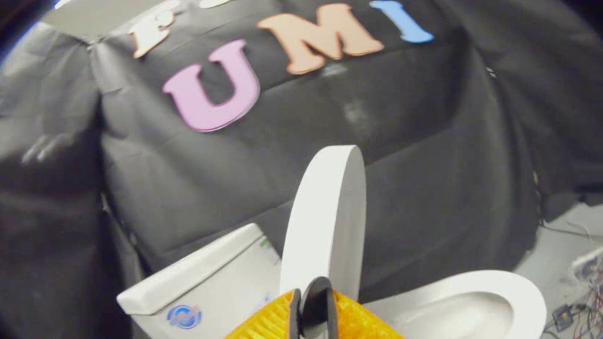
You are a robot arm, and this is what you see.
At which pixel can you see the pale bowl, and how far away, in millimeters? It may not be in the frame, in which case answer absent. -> [450, 325], 297 millimetres
